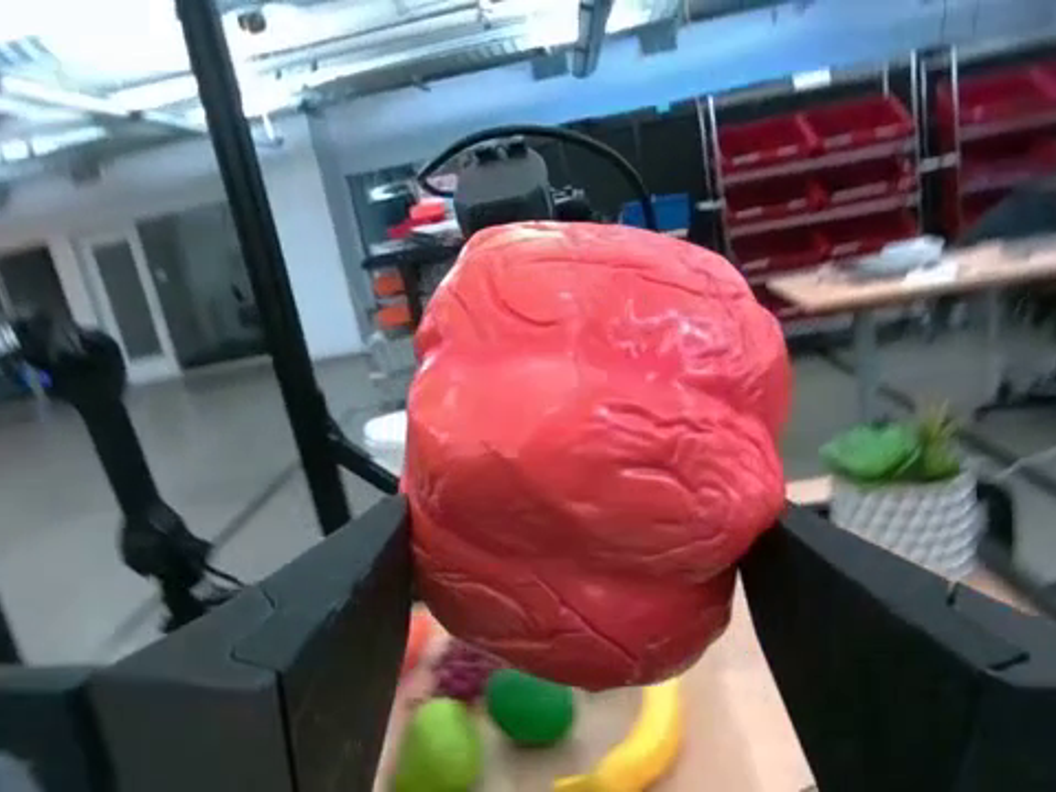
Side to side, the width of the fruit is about 4.9 centimetres.
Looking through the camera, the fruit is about 8.3 centimetres away.
